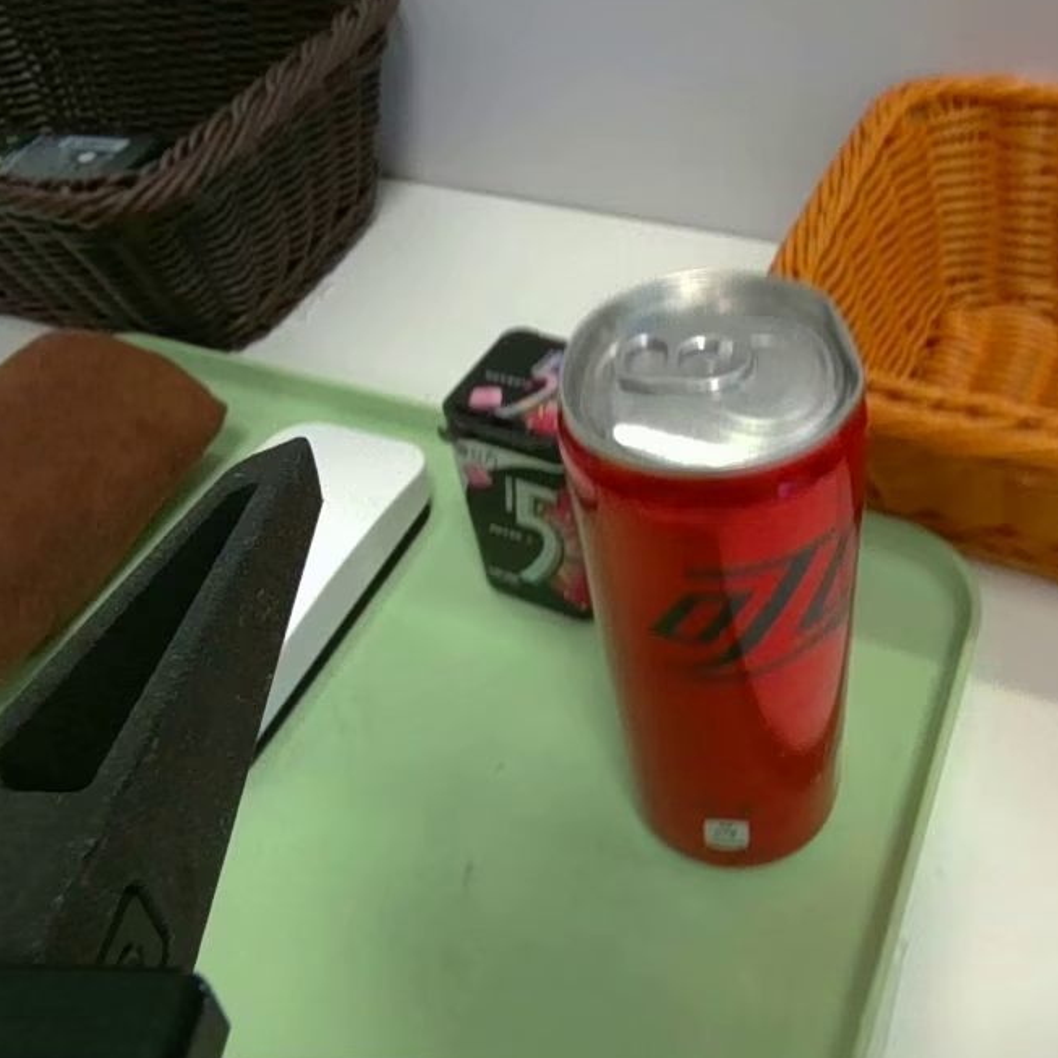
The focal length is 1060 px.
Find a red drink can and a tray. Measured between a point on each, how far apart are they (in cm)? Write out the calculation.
Red drink can: pixel (713, 386), depth ≈ 17.9 cm
Tray: pixel (467, 925), depth ≈ 26.7 cm
Gap in the image plane ≈ 13.7 cm
Depth gap = 26.7 - 17.9 = 8.8 cm
Straight-line distance = sqrt(gap in the image plane^2 + depth gap^2) = sqrt(13.7^2 + 8.8^2) = 16.3 cm
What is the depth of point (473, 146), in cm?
51.9
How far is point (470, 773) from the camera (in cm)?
29.8
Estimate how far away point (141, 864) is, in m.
0.080
